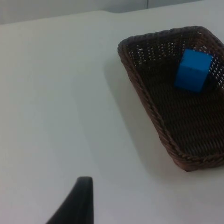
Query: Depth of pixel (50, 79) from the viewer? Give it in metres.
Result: 0.565 metres.
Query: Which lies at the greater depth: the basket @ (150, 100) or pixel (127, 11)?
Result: Pixel (127, 11).
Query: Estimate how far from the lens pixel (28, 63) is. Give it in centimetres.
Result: 59.5 centimetres.
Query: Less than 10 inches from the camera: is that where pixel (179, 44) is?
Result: Nope.
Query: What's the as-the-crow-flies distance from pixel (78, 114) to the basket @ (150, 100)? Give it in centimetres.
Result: 13.7 centimetres.
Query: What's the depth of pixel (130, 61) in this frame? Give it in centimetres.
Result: 50.2 centimetres.
